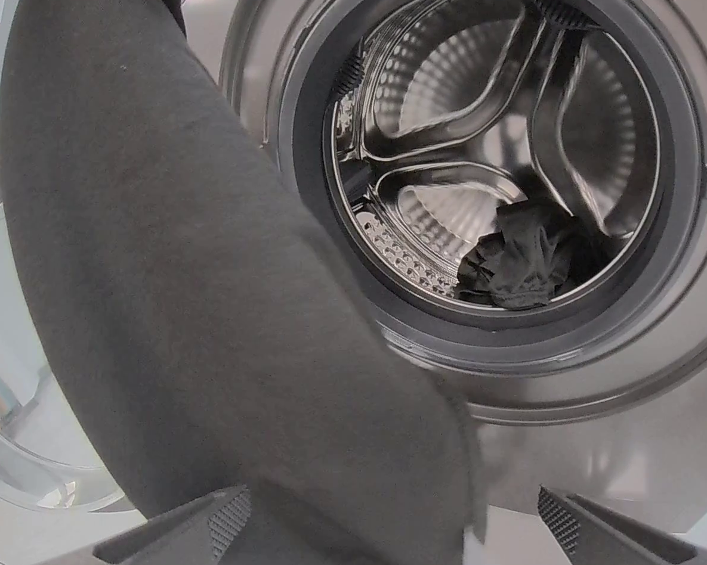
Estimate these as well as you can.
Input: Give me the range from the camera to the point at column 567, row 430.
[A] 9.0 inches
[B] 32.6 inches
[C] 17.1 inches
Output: [A]
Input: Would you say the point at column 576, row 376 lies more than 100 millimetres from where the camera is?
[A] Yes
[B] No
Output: [A]
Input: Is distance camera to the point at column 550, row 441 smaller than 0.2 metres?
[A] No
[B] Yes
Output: [A]
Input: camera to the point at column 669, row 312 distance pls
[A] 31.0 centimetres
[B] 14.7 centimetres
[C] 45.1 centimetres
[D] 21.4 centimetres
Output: [B]
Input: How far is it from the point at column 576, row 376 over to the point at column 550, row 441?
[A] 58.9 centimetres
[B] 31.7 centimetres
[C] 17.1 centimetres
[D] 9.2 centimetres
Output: [D]
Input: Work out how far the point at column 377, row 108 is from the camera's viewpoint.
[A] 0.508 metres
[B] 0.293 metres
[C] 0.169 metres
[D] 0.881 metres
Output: [A]
